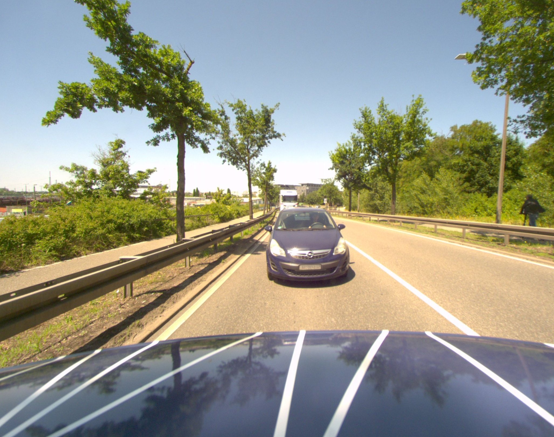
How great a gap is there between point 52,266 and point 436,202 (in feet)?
94.6

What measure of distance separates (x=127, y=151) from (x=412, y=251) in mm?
14709

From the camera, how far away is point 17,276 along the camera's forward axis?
20.0 ft

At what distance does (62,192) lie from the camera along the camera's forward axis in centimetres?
1245

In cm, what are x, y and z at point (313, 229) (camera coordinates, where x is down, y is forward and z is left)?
(27, 603, -94)

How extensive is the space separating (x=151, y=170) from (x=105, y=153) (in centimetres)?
230

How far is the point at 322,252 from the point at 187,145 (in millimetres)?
5017

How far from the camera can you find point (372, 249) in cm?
861

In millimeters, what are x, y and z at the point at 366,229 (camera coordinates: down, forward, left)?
(718, 15277, -5890)

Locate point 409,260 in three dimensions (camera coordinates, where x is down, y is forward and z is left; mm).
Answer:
(1230, 6809, -3894)

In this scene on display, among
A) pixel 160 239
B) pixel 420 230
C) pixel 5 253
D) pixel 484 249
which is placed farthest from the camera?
pixel 420 230

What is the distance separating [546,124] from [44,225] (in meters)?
14.1

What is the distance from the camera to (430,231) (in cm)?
1284

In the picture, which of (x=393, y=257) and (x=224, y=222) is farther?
(x=224, y=222)

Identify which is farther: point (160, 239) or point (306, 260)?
point (160, 239)

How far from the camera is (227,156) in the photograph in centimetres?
1774

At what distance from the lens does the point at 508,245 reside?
802 centimetres

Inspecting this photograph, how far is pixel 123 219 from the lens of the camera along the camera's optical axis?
10668mm

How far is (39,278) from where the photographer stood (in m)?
6.11

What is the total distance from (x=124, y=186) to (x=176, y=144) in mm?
8014

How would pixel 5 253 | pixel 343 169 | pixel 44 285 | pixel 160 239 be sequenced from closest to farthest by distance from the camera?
pixel 44 285 → pixel 5 253 → pixel 160 239 → pixel 343 169

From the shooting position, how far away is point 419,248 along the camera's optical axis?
8.34 metres

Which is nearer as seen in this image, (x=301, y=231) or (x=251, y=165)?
(x=301, y=231)
